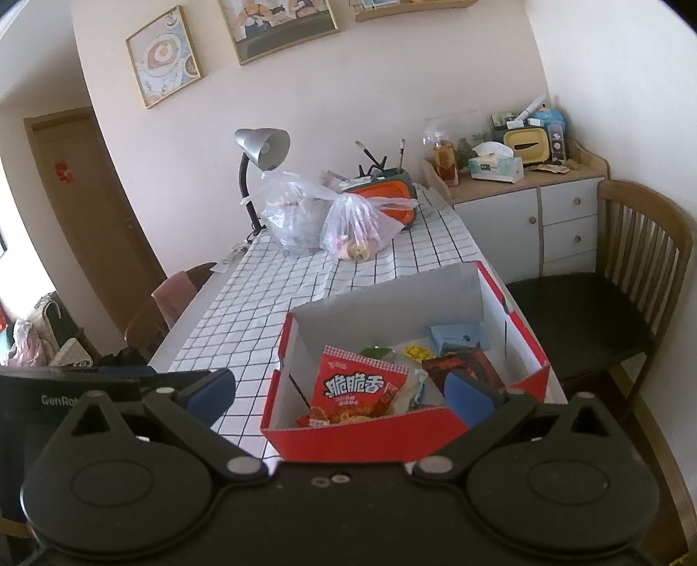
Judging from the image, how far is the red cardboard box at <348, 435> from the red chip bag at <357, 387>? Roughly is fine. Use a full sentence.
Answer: The vector from the red cardboard box at <348, 435> to the red chip bag at <357, 387> has a length of 7cm.
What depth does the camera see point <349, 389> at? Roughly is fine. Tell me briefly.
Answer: From the viewpoint of this photo, point <349, 389> is 33cm away.
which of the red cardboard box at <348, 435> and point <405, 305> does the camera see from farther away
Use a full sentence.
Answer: Ranking the red cardboard box at <348, 435> and point <405, 305> by depth, the farther comes out as point <405, 305>.
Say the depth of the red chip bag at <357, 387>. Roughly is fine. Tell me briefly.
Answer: The red chip bag at <357, 387> sits 33cm from the camera.
